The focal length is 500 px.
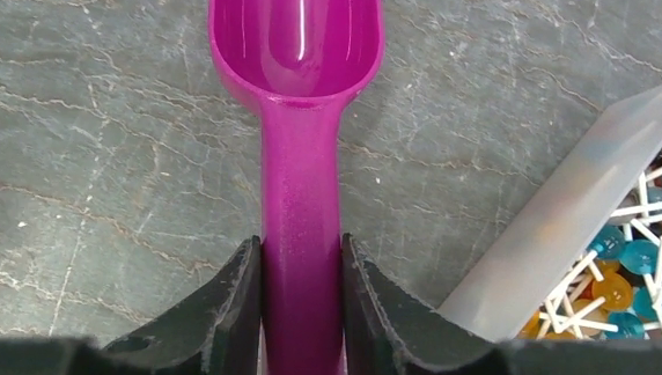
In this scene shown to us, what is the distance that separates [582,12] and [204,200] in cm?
20.8

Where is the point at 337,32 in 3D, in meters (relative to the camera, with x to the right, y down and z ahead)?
(0.002, -0.047, 0.154)

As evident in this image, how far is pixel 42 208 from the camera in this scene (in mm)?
178

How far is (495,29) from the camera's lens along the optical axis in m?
0.241

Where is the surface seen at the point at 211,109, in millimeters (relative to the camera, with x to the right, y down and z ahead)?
(-48, -31, 200)

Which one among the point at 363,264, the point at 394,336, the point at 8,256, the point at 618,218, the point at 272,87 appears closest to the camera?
the point at 394,336

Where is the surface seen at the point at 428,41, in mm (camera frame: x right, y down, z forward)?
(44, -67, 230)

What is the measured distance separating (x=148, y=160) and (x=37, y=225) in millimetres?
46

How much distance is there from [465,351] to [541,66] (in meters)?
0.206

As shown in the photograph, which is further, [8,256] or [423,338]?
[8,256]

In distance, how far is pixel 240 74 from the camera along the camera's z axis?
0.468 ft

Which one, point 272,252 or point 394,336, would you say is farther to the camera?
point 272,252

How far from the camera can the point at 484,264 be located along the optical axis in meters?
0.212

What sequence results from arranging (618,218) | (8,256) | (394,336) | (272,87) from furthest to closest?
(618,218)
(8,256)
(272,87)
(394,336)

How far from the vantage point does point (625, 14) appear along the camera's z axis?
0.263 m

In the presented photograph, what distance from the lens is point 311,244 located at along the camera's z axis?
12.7cm

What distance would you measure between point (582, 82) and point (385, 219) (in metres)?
0.124

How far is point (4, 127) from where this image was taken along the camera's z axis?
0.179 metres

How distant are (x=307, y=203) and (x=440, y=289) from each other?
109 millimetres

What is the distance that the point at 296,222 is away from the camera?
0.127 metres

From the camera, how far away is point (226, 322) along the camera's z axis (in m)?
0.084

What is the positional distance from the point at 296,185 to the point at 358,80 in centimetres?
3.6

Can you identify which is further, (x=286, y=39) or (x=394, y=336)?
(x=286, y=39)
